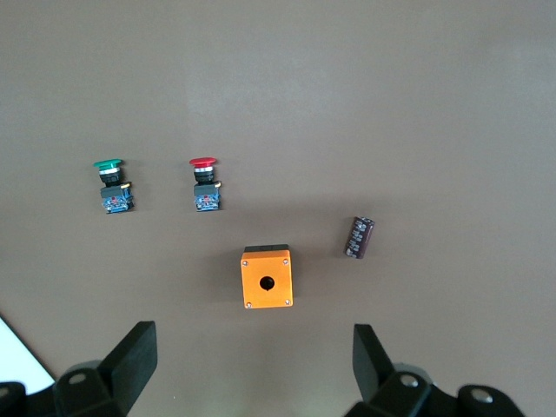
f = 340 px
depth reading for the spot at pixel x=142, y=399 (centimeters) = 60.6
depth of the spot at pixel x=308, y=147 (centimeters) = 51.6
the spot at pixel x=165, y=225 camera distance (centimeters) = 54.0
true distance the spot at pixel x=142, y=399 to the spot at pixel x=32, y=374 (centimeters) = 19.2
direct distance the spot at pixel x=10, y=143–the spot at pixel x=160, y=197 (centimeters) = 23.8
